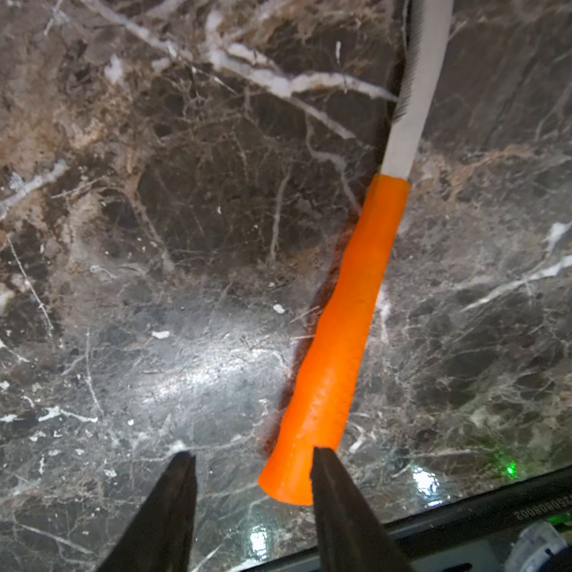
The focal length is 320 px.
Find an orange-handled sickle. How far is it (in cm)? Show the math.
Location: (314, 422)
Opposite edges: (284, 502), (403, 179)
Size in pixels = √((403 − 284)² + (502 − 179)²) = 344 px
Real size ≈ 14.2 cm
Depth = focal length × real size ÷ size in pixels = 320 × 14.2 ÷ 344 = 13.2 cm
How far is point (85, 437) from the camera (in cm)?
16.8
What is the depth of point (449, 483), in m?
0.170
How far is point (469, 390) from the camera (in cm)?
15.6
